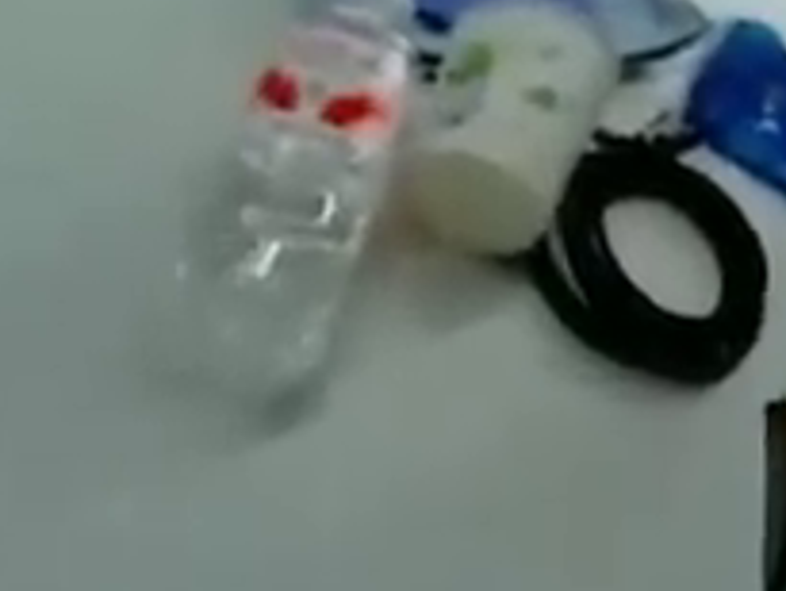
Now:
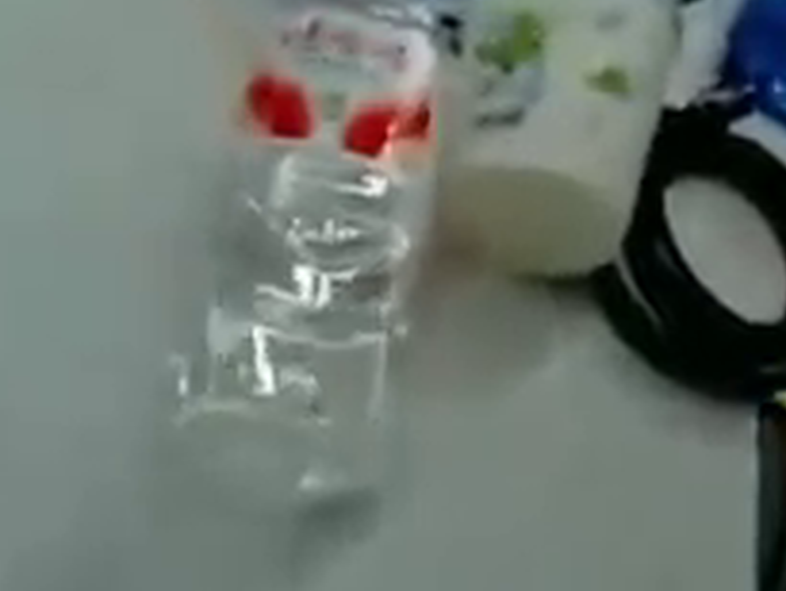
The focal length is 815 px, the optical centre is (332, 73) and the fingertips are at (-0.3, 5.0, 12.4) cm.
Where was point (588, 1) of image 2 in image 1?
[538, 37]
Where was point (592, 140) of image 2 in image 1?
[519, 138]
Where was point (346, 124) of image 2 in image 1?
[323, 107]
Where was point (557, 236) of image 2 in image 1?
[487, 215]
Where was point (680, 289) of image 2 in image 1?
[609, 279]
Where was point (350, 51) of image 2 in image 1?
[337, 57]
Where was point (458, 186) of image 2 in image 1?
[412, 173]
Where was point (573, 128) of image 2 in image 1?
[504, 129]
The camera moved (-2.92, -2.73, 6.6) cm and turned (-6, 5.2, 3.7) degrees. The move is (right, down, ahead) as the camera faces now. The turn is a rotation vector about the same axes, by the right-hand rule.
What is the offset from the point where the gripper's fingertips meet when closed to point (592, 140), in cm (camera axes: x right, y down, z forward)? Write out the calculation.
Same point in image 1: (519, 138)
Lens distortion: small
Corrected for the turn = (519, 138) rotated by (6, -5.2, -3.7) degrees = (443, 43)
Disparity in x = 443 - 592 = -149 px
Pixels from centre = 443 - 332 = 111 px
Depth = (focal length * move right - pixels from centre * move ahead) / disparity = (815 * (-2.92) - 111 * 6.6) / (-149) = (-2379.8 - 732.6) / (-149) = -3112.4 / (-149) = 20.9 cm
Right of the camera ~ 6.9 cm
Down from the camera ~ 1.8 cm
Offset = (right, down, depth) - fingertips = (6.9, 1.8, 20.9) - (-0.3, 5.0, 12.4) = (7.2, -3.2, 8.5) cm
If I closed now, would that point be between the fingertips? no
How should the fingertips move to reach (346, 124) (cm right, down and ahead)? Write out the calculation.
Same point in image 1: (323, 107)
Lens distortion: small
Corrected for the turn = (323, 107) rotated by (6, -5.2, -3.7) degrees = (248, 24)
Disparity in y = 24 - 124 = -100 px
Pixels from centre = 24 - 73 = -49 px
Depth = (focal length * move down - pixels from centre * move ahead) / disparity = (815 * (-2.73) - (-49) * 6.6) / (-100) = (-2224.95 - (-323.4)) / (-100) = -1901.55 / (-100) = 19.0 cm
Right of the camera = (x - centre x) * depth / focal length = (346 - 332) * 19.0 / 815 = 0.3 cm
Down from the camera = (y - centre y) * depth / focal length = (124 - 73) * 19.0 / 815 = 1.2 cm
Offset = (right, down, depth) - fingertips = (0.3, 1.2, 19.0) - (-0.3, 5.0, 12.4) = (0.6, -3.8, 6.6) cm
If I closed now, would that point be between the fingertips? no
